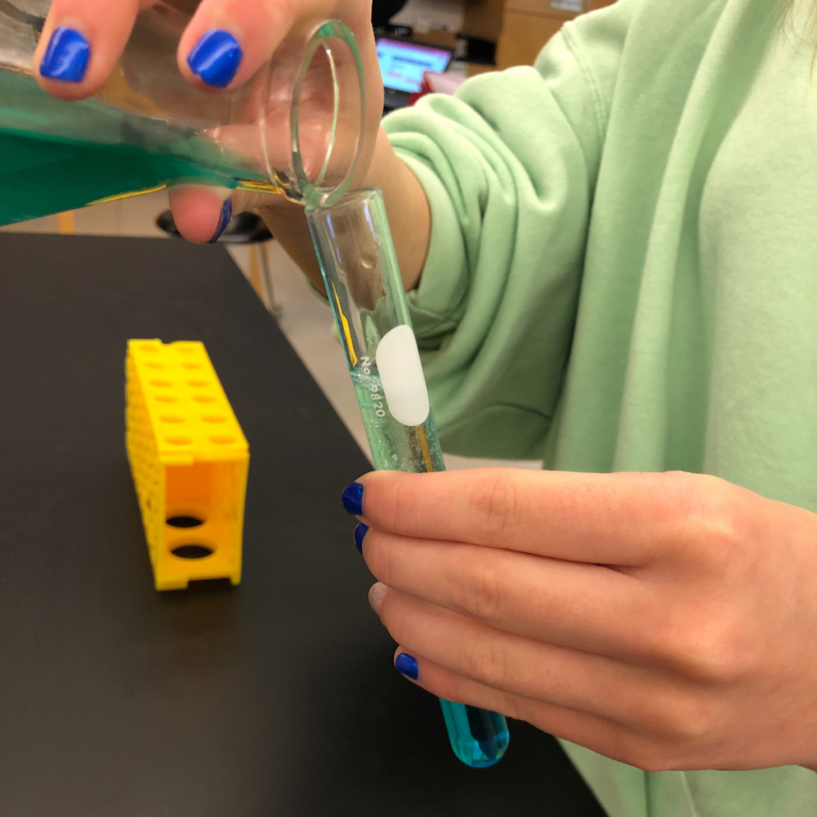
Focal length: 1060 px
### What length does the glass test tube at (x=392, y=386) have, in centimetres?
14.5 cm

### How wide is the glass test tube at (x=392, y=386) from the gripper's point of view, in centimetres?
1.6 cm

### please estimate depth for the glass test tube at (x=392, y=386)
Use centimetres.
26.1 cm

